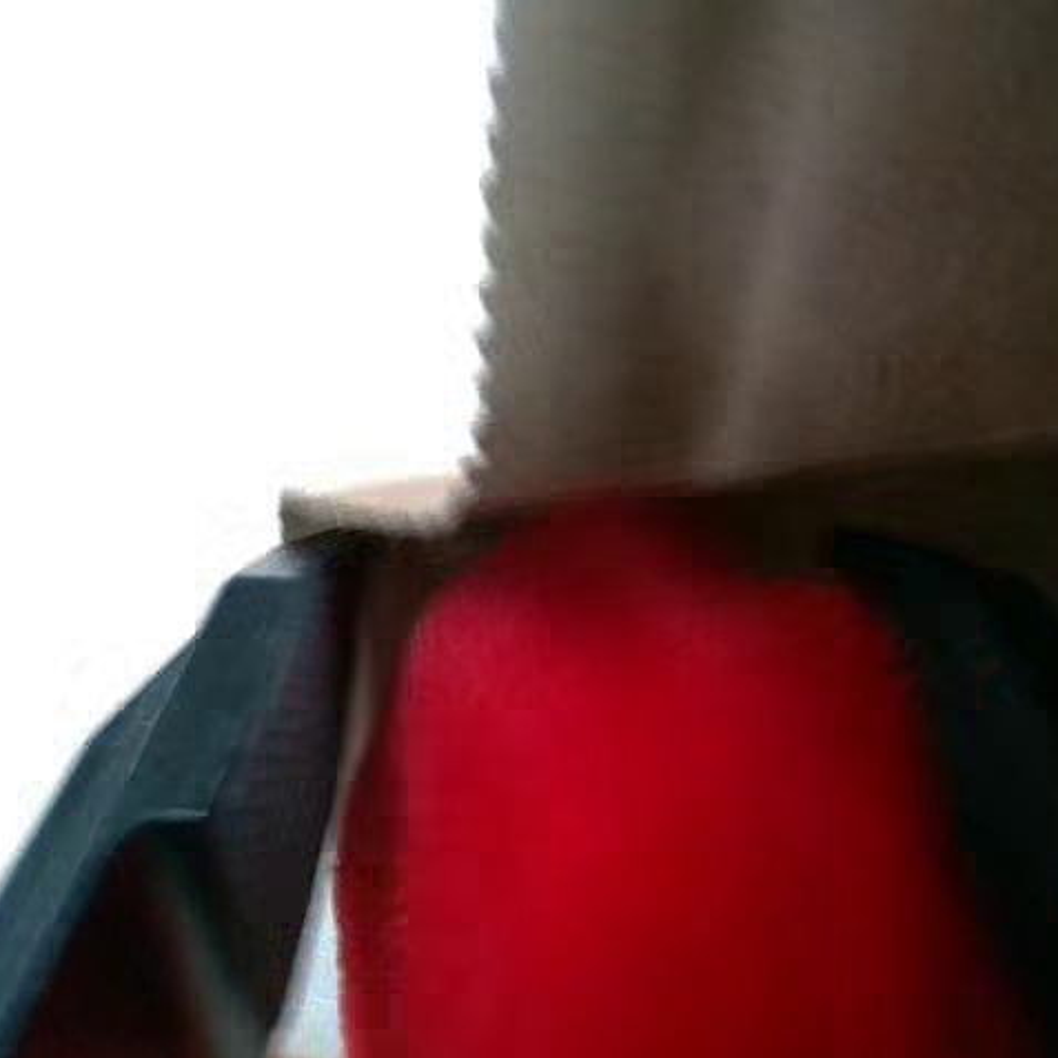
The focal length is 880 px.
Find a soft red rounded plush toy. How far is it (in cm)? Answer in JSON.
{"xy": [646, 832], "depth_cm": 6.6}
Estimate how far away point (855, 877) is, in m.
0.064
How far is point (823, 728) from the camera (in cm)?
6.9
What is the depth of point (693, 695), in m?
0.070
